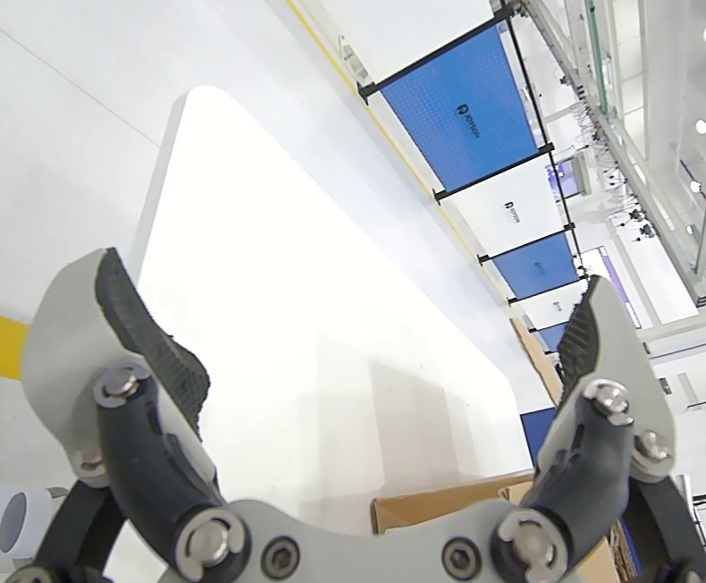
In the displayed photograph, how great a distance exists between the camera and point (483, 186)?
3.883m

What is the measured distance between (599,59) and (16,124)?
716.5cm

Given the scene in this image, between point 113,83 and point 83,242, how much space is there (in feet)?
1.608

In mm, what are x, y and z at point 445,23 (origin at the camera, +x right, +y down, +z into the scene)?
(591, -1714, 2581)

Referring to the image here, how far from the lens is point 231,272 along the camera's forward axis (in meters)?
0.282

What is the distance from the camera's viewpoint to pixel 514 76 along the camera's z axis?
2915mm

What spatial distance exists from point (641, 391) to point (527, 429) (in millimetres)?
1334

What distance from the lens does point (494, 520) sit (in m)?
0.065

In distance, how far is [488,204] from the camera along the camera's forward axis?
4.093 m

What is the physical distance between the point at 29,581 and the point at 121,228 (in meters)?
1.085

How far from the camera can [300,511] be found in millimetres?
268

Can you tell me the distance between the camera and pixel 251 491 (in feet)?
0.786

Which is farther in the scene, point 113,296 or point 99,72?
point 99,72

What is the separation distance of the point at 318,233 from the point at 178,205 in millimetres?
167

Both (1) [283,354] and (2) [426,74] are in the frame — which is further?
(2) [426,74]

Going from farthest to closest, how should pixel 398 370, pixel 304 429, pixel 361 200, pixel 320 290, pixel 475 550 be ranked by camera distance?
pixel 361 200 → pixel 398 370 → pixel 320 290 → pixel 304 429 → pixel 475 550

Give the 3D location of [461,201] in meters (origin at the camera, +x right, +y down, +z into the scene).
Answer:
(1.051, -0.866, 4.059)

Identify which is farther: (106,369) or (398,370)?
(398,370)

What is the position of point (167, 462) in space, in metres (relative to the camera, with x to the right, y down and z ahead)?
(-0.031, 0.028, 0.073)

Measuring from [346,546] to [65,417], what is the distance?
0.057 metres

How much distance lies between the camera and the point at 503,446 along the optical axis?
78.8 centimetres

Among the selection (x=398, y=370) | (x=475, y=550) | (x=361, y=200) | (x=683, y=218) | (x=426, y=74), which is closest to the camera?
(x=475, y=550)

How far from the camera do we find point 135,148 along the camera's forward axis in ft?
3.652
